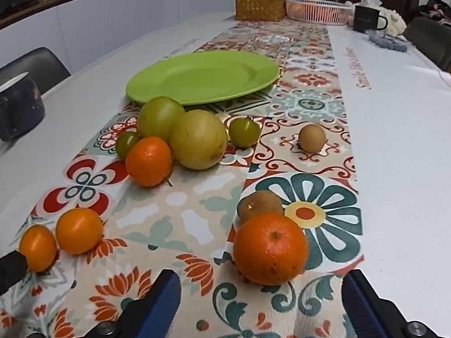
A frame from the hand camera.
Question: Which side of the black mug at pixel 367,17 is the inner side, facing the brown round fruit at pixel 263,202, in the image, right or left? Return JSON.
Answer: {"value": "left"}

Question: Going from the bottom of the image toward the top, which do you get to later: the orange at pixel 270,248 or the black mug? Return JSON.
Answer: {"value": "the black mug"}

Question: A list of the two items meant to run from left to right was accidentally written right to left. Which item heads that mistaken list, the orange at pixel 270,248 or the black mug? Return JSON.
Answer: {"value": "the black mug"}

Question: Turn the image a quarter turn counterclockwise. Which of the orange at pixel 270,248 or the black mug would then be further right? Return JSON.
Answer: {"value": "the orange"}

